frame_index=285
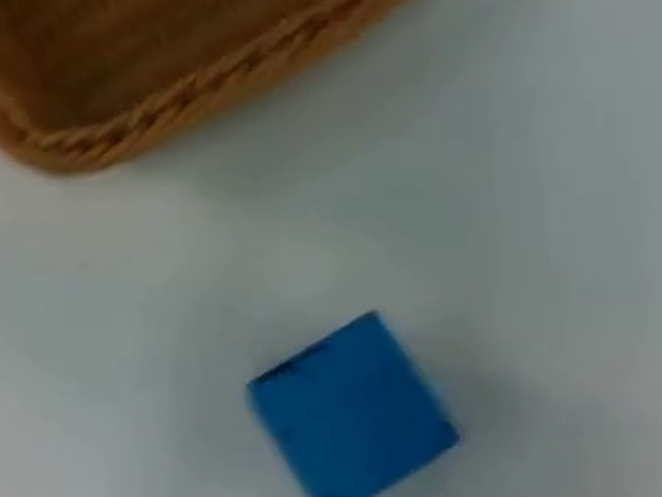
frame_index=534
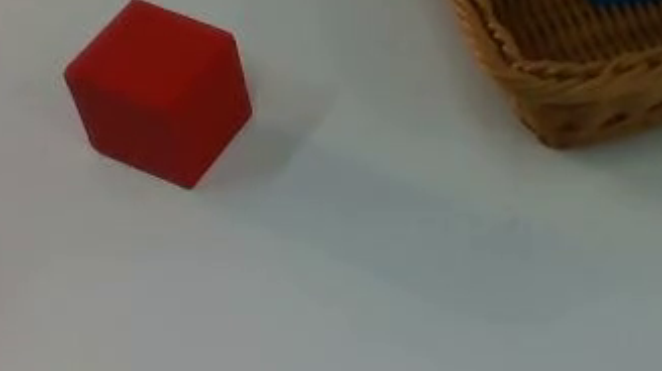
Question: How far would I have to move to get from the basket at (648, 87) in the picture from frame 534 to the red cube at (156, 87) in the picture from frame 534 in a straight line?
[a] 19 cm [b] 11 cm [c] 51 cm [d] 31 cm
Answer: [a] 19 cm

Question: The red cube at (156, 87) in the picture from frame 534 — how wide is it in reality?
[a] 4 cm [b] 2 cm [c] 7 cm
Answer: [c] 7 cm

